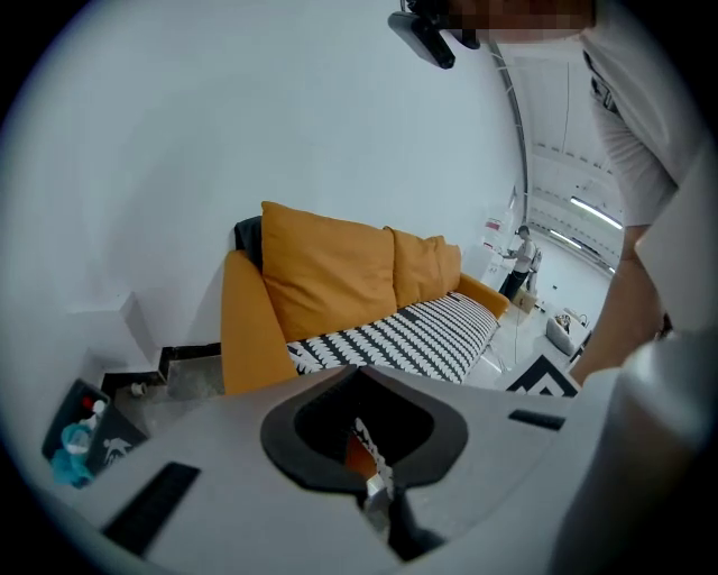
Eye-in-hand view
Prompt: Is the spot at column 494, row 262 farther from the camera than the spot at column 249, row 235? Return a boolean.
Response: True

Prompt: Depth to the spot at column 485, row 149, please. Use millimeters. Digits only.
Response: 976

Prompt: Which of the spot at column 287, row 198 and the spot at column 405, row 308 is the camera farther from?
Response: spot at column 405, row 308

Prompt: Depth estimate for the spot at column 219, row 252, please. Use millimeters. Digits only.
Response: 492

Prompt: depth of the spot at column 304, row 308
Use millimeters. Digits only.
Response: 460

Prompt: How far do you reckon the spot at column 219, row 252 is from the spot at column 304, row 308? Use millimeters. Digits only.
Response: 388

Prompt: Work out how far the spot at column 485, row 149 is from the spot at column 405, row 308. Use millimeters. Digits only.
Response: 1483

